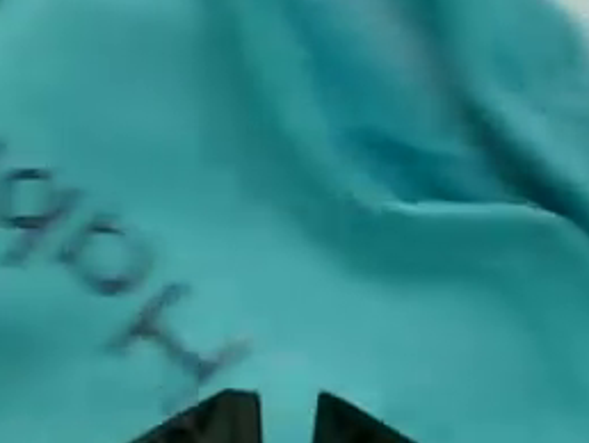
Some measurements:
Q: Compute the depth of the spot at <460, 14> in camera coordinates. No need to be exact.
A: 18 centimeters
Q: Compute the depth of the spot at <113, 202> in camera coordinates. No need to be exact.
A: 19 centimeters
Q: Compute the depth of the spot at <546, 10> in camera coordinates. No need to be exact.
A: 18 centimeters
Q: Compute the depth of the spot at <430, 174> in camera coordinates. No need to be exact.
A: 19 centimeters
